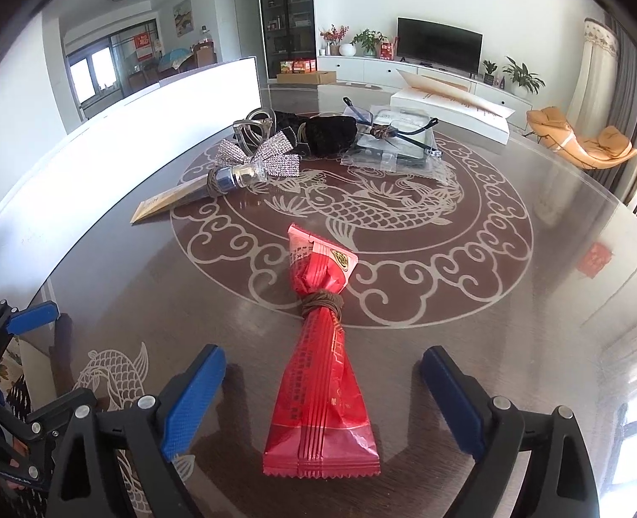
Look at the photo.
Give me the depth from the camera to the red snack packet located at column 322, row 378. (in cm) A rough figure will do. 9 cm
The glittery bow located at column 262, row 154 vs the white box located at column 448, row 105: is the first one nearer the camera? yes
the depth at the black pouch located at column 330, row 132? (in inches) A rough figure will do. 9 in
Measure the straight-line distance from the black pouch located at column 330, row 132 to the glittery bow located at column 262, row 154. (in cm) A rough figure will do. 7 cm
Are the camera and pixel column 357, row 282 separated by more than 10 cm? yes
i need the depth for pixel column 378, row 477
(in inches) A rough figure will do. 3 in
